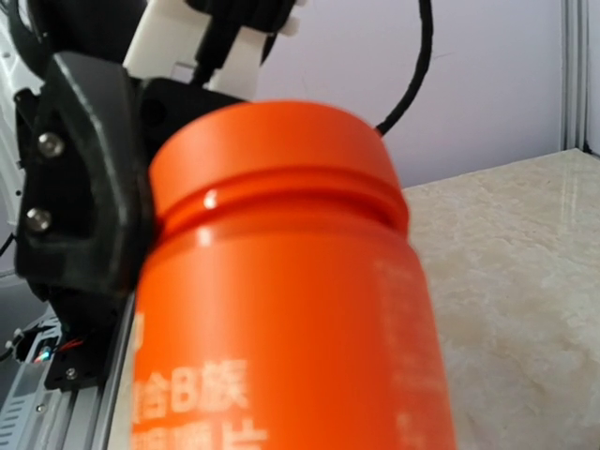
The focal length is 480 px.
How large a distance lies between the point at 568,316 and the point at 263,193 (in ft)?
1.434

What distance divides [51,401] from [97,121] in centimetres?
43.9

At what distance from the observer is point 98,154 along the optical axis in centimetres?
9.0

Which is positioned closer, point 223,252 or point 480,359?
point 223,252

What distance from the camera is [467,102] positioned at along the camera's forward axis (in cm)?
72.1

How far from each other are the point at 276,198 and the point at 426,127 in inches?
27.95

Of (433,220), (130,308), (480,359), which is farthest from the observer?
(433,220)

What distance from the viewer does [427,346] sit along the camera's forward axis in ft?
0.208

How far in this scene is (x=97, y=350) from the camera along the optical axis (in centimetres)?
48.4

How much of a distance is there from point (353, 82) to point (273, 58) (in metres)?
0.123

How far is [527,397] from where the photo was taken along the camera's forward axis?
34.1 cm

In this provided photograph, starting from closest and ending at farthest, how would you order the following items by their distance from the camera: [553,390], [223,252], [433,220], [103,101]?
[223,252] → [103,101] → [553,390] → [433,220]

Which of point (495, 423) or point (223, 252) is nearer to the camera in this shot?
point (223, 252)

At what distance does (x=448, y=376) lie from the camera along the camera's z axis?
381 millimetres

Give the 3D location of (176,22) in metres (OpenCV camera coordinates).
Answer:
(-0.041, -0.070, 0.154)

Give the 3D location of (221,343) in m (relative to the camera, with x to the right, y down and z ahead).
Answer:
(-0.009, 0.014, 0.055)

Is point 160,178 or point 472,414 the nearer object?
point 160,178

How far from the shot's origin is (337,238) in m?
0.062

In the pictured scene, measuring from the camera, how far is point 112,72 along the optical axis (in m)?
0.117

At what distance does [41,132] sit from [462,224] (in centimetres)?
54.7

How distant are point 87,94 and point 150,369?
70 millimetres

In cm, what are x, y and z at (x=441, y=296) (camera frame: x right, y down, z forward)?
(14.8, 7.3, 47.3)

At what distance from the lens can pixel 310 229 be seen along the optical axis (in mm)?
62
